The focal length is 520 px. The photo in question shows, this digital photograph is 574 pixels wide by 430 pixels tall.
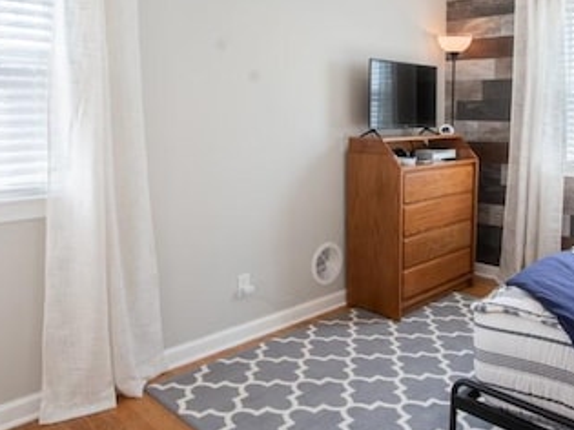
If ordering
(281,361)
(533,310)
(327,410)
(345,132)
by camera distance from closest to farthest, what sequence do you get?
1. (533,310)
2. (327,410)
3. (281,361)
4. (345,132)

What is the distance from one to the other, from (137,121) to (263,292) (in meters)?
1.38

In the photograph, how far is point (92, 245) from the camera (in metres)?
2.54

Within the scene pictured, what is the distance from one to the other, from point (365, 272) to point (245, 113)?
1.39 metres

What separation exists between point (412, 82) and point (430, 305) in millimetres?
1646

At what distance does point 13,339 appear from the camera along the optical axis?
2587mm

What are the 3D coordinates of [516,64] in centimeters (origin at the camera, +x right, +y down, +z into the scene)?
(181, -118, 379)

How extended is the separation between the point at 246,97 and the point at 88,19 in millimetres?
1001

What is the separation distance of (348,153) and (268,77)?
852mm

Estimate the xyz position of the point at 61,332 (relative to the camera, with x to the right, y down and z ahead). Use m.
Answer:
(-1.00, 0.51, 2.59)

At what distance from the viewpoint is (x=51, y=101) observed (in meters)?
2.44

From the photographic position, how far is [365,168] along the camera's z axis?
3540 millimetres

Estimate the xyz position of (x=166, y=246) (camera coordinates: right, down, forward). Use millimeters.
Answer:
(-629, 156, 2964)

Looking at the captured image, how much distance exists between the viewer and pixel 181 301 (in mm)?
3069

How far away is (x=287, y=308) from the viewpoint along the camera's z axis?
356 centimetres

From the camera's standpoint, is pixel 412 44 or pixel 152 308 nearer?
pixel 152 308

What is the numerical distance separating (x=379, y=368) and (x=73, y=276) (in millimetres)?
1618

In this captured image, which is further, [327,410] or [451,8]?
[451,8]

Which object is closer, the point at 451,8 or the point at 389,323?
the point at 389,323

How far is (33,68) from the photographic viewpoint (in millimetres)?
2459

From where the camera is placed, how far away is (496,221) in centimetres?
422

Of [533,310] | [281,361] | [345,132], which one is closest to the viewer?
[533,310]

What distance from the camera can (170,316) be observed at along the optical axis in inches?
120
